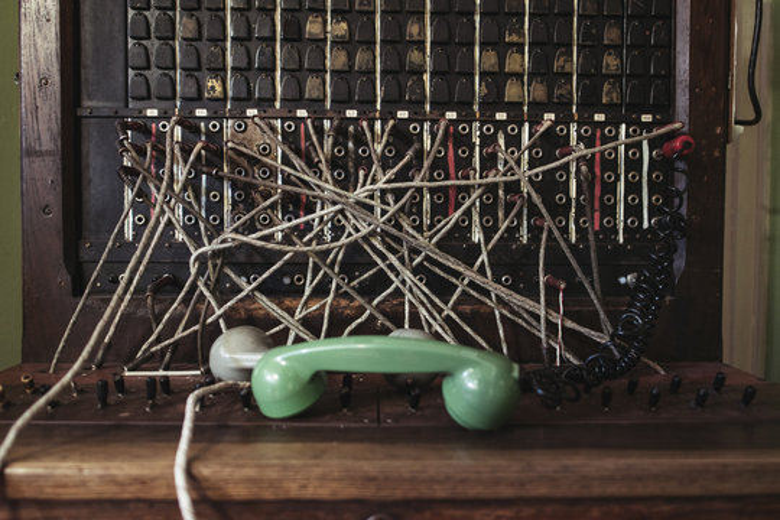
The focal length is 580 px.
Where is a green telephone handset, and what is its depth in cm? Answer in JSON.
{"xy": [462, 380], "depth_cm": 47.1}
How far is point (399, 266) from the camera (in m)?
0.662
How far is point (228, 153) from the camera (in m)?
0.705
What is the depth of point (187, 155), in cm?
70.2
